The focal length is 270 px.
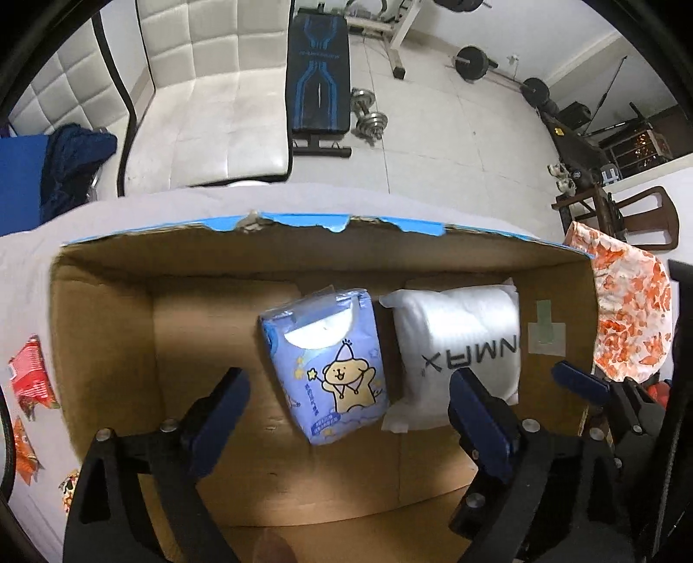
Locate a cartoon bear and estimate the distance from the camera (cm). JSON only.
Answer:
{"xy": [331, 368], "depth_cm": 17.0}

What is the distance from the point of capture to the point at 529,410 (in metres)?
0.196

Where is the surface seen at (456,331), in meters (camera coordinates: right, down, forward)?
(0.068, 0.024, 0.158)

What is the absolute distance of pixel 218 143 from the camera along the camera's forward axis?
0.482 m

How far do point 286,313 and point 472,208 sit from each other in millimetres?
1242

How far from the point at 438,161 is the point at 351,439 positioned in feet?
4.123

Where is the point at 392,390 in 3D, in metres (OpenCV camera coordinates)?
(0.035, 0.076, 0.198)

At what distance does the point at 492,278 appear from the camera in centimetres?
22.7

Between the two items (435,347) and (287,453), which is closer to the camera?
(435,347)

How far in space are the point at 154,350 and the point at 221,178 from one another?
1.488 ft

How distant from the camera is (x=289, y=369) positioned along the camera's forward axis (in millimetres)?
153

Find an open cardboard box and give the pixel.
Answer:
[104, 329]

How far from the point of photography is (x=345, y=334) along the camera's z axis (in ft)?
0.556

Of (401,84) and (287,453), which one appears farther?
(401,84)

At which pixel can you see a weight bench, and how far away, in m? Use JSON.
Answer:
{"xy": [318, 74], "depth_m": 0.845}

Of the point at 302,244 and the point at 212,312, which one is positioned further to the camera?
the point at 212,312

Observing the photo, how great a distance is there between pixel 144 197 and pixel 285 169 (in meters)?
0.400

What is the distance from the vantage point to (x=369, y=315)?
6.77 inches

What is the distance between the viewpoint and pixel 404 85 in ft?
3.683

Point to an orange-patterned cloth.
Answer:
(628,312)

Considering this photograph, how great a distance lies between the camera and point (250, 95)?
50.7 centimetres
